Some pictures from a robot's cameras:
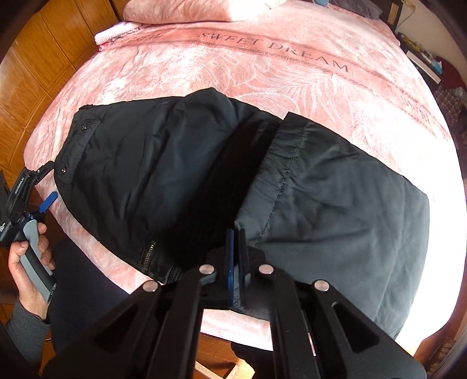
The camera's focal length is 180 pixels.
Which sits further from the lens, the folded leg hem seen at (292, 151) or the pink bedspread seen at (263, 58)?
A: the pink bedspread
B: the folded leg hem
A
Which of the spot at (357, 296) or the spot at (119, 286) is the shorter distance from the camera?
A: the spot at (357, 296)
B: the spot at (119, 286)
A
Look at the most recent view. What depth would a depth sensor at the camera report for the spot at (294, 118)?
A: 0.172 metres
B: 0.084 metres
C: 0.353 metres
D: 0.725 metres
A
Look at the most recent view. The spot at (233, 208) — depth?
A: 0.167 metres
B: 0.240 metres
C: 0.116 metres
A
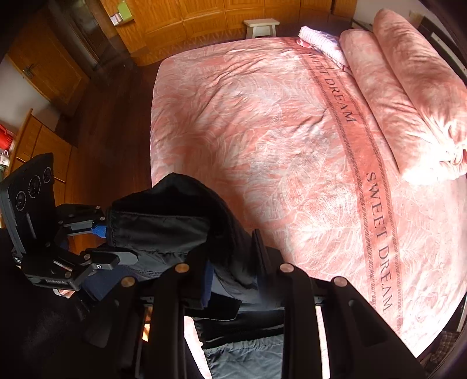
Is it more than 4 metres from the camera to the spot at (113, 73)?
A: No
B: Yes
A
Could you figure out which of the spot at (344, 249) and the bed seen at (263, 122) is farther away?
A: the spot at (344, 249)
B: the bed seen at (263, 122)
B
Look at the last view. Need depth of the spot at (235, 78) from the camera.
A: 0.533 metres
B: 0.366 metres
A
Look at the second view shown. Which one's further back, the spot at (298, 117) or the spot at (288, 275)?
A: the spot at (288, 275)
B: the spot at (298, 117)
B
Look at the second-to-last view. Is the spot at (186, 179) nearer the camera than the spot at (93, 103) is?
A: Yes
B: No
A
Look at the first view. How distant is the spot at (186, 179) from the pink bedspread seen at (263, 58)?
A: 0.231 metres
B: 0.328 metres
B
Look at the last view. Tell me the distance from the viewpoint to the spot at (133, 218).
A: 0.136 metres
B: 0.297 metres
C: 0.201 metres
A
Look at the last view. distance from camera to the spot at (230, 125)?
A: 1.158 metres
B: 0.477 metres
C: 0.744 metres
B
